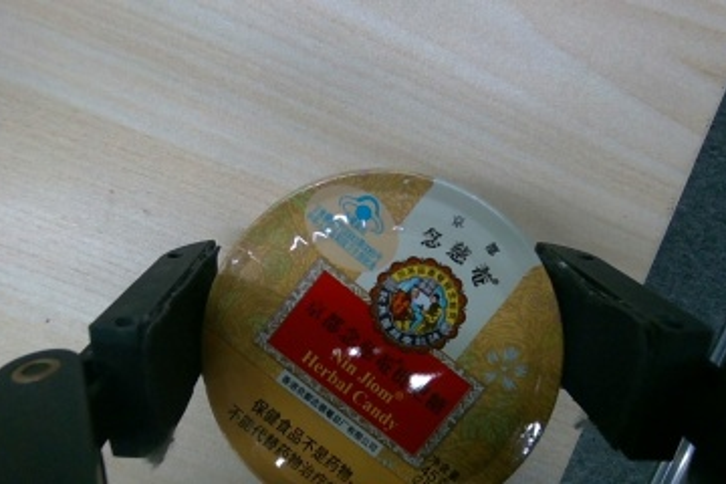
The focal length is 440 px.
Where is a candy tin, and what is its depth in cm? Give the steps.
Pixel: (382, 329)
Edge pixels: (204, 327), (559, 327)
Apparent size = 559 - 204 = 355 px
Actual size ~ 5.9 cm
Depth = focal length * actual size / apparent size = 440 * 5.9 / 355 = 7.3 cm
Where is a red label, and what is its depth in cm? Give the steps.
Pixel: (394, 384)
Edge pixels: (294, 305), (442, 421)
Apparent size = sqrt((442 - 294)**2 + (421 - 305)**2) = 188 px
Actual size ~ 3.1 cm
Depth = focal length * actual size / apparent size = 440 * 3.1 / 188 = 7.3 cm
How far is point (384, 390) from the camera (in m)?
0.072
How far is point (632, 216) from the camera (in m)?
0.106
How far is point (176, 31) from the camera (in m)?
0.106
